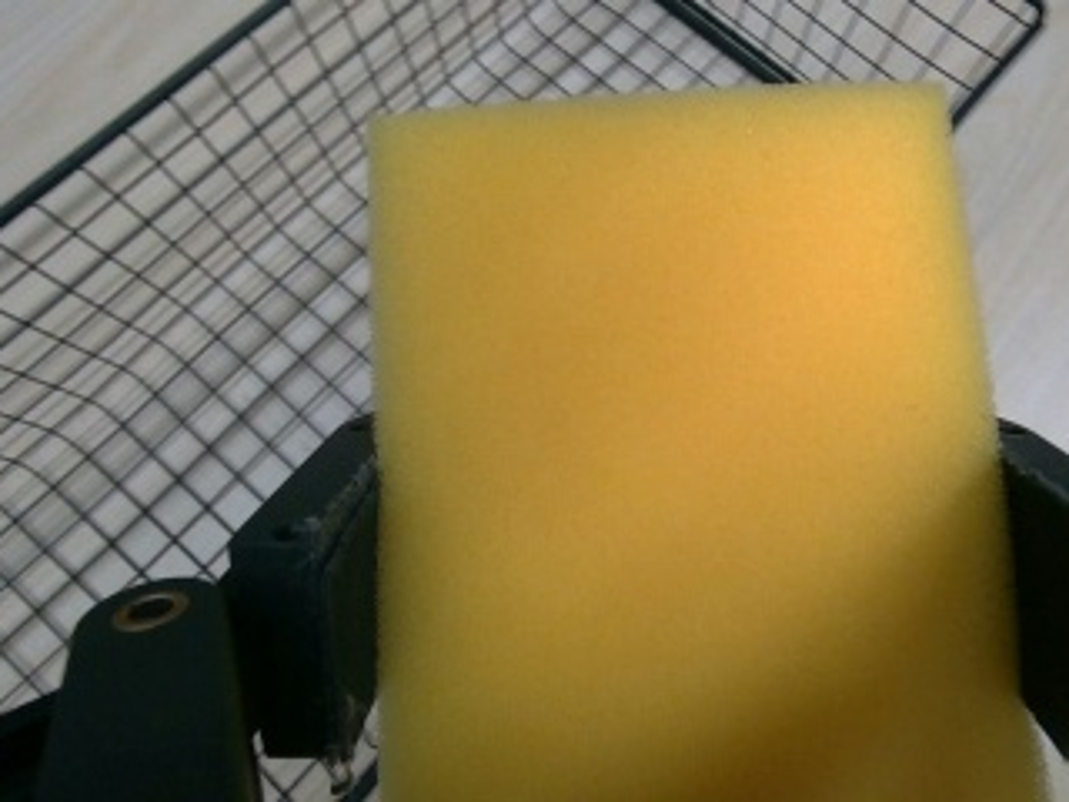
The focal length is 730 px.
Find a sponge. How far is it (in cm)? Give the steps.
Location: (679, 452)
Endpoints: (379, 451), (997, 443)
Span in pixels = √((997 - 379)² + (451 - 443)²) = 618 px
Real span ≈ 6.4 cm
Distance from the camera = focal length · real span / span in pixels = 730 · 6.4 / 618 = 7.6 cm
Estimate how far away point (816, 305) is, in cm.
7.2
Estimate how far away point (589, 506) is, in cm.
7.0
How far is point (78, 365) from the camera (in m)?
0.228
